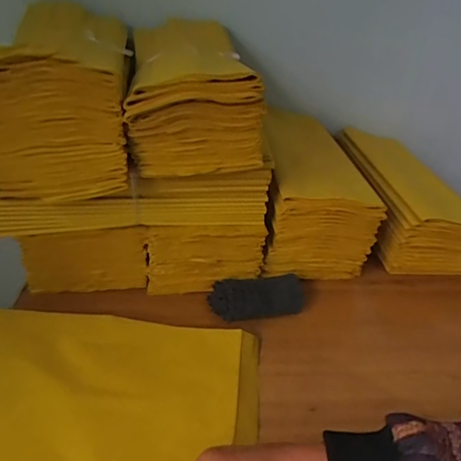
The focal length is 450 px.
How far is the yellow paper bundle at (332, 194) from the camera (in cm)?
67.8
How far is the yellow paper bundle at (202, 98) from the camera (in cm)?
52.6
